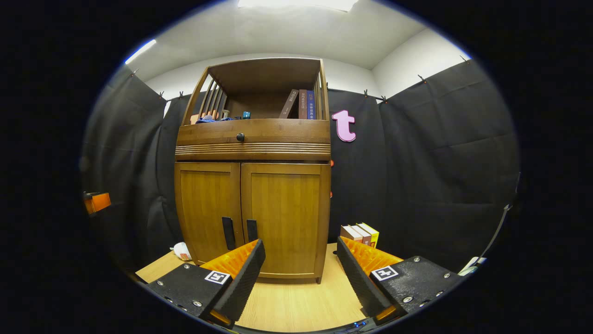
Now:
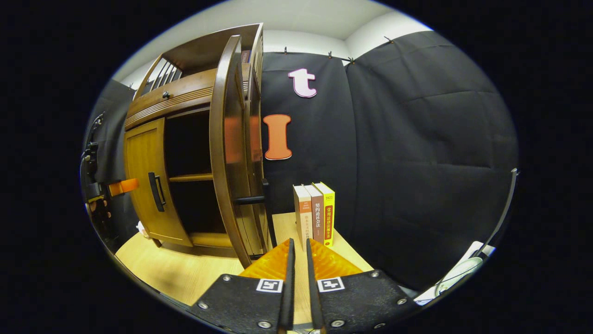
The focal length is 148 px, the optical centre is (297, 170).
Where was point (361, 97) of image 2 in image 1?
[393, 142]
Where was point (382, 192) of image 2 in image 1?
[406, 228]
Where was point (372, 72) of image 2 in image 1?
[404, 115]
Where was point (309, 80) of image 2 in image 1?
[350, 124]
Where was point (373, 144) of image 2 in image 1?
[402, 186]
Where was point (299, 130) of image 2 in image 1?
[340, 174]
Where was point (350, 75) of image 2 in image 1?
[384, 116]
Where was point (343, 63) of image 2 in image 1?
[377, 102]
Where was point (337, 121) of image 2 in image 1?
[372, 165]
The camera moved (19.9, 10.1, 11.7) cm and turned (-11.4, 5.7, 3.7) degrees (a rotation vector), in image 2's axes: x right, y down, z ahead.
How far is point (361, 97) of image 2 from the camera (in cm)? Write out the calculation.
In image 1: (393, 142)
Lens distortion: too large to triangulate
Depth by eye ≈ 96.1 cm
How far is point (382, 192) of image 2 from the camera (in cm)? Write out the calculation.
In image 1: (406, 228)
Lens distortion: too large to triangulate
Depth by eye ≈ 88.1 cm
